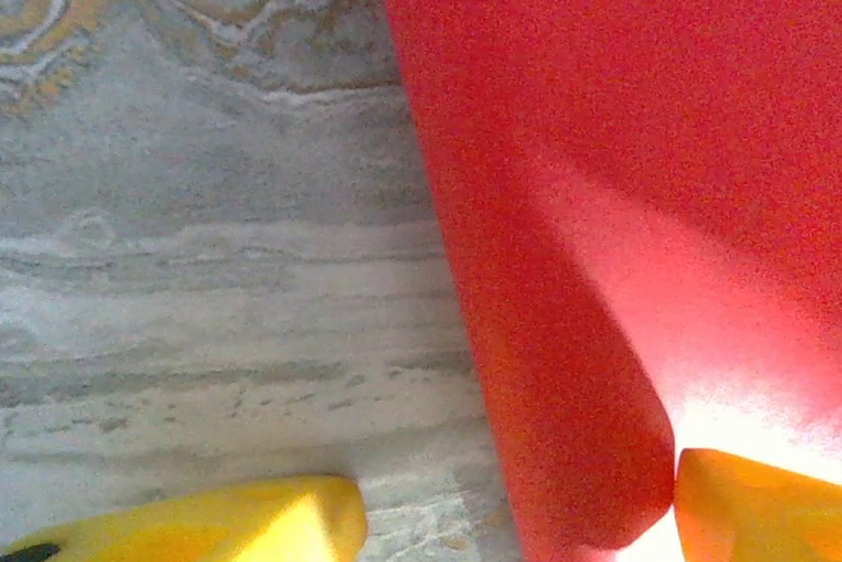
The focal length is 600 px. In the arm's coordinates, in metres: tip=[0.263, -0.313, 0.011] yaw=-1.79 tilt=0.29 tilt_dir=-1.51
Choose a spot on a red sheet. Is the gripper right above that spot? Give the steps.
Red sheet: at (690, 105)
Spot straight below the gripper: (501, 484)
Gap right in the picture ≈ 0.024 m
Gap up in the picture ≈ 0.057 m
Picture right, in the arm's axes = (cos(yaw), sin(yaw)) = (cos(-1.79), sin(-1.79)) = (-0.217, -0.976)
Picture up, in the arm's axes = (-sin(yaw), cos(yaw)) = (0.976, -0.217)
Move = gap right × picture right + gap up × picture up = 0.024 × (-0.217, -0.976) + 0.057 × (0.976, -0.217) = (0.050, -0.036) m
Goal = tip + move = (0.263, -0.313) + (0.050, -0.036) = (0.313, -0.349) m
Distance to move = √(0.050² + (-0.036)²) = 0.062 m
Lined up (within 0.02 m)? 0.062 ≥ 0.02, so no
